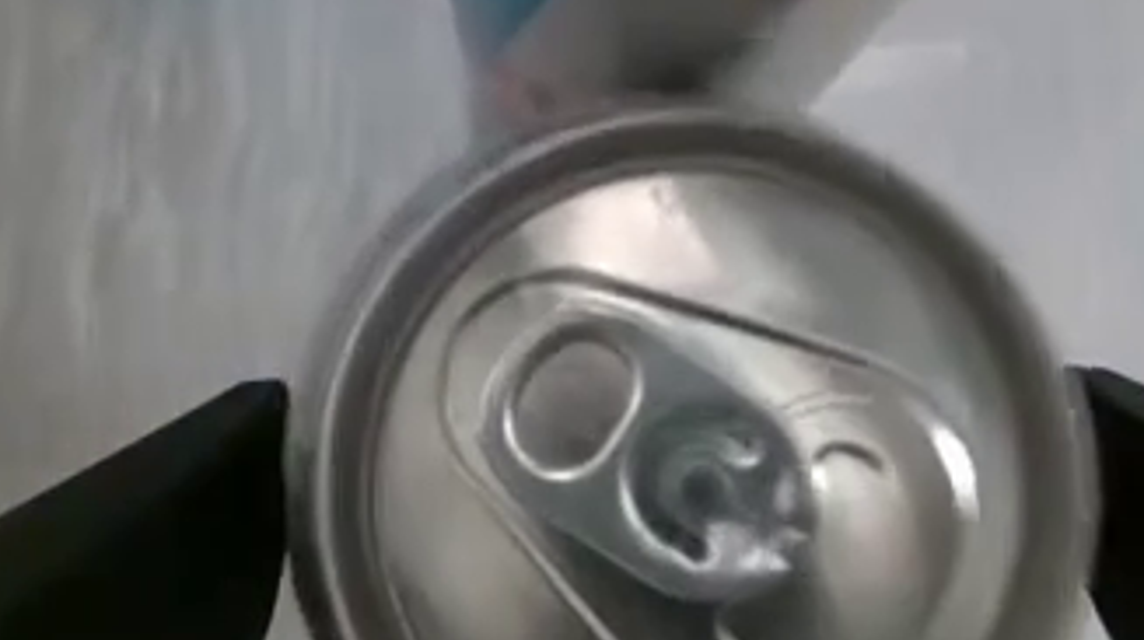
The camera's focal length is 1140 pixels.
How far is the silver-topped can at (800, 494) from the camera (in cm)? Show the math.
True size ≈ 6.2 cm
Endpoints: (292, 494), (1093, 494)
Size in pixels = 1093 − 292 = 801 px
Depth = focal length × true size / size in pixels = 1140 × 6.2 / 801 = 8.8 cm
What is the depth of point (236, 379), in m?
0.204
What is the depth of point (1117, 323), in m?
0.207
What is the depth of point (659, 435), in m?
0.086
